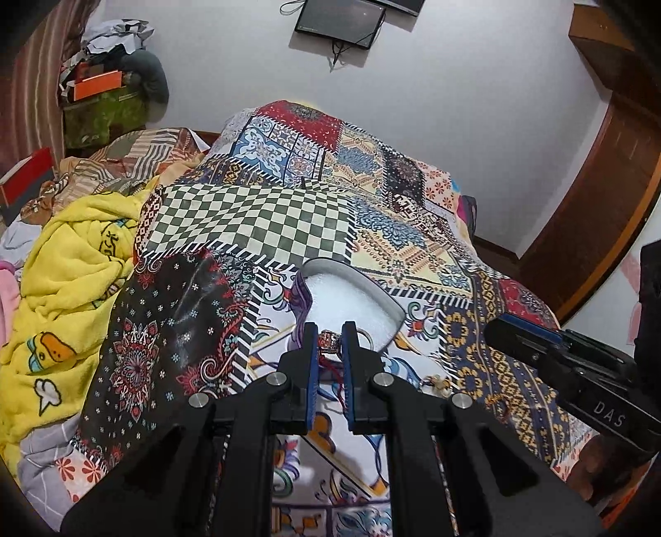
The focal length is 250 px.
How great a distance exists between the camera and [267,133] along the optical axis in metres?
0.525

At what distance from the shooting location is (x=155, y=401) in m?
0.141

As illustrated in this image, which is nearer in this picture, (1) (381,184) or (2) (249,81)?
(1) (381,184)

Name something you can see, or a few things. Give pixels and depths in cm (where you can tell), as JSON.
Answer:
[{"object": "heart-shaped box", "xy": [350, 299], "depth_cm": 21.8}, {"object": "small beaded ring", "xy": [329, 341]}, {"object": "patchwork bedspread", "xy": [256, 215], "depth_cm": 26.0}, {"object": "yellow blanket", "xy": [62, 289]}, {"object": "dark red thread", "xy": [339, 381]}, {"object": "orange beaded bracelet", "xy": [495, 403]}]

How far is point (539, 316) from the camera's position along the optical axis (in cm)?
29.5

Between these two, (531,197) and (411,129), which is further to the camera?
(531,197)

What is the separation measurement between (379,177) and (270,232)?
18.71 inches

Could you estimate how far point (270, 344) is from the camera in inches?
7.25

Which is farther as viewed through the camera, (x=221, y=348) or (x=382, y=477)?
(x=221, y=348)

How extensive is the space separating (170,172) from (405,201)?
0.568 meters

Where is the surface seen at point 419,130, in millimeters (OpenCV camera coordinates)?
(516, -802, 1281)

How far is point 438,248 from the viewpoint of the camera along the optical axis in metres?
0.354

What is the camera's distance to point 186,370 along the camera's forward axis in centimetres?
15.9

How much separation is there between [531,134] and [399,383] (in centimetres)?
197.9

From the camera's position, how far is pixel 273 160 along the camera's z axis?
1.664ft

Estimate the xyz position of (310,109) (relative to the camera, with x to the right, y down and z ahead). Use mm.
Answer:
(-65, -472, 659)

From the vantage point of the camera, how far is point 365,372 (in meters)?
0.084

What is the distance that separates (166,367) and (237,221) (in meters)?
0.159
